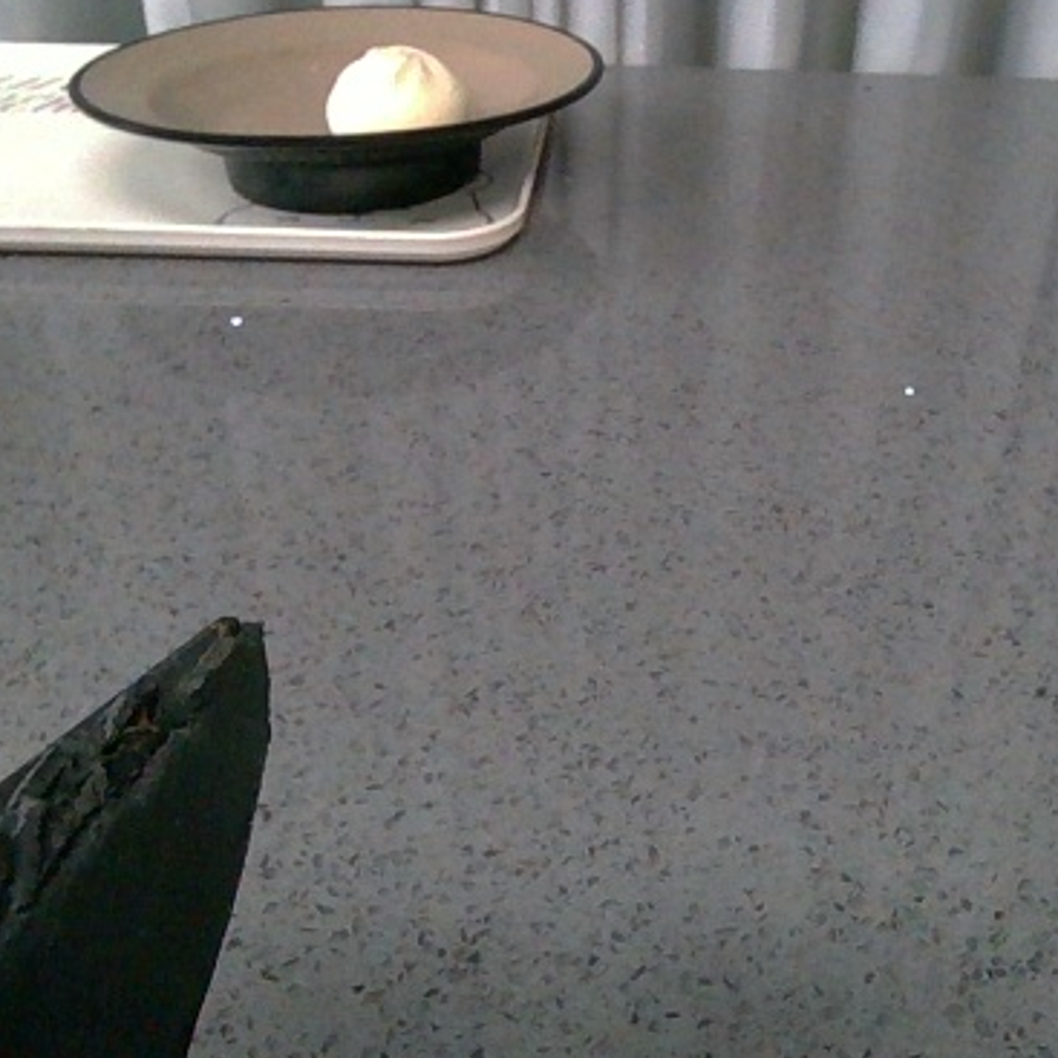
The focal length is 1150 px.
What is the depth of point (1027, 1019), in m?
0.19
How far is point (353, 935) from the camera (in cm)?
20.0
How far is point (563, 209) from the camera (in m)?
0.50
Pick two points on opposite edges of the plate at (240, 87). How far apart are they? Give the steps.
Real size ≈ 18.5 cm
Edges: (79, 109), (557, 109)
Size in pixels = 557 - 79 = 478 px
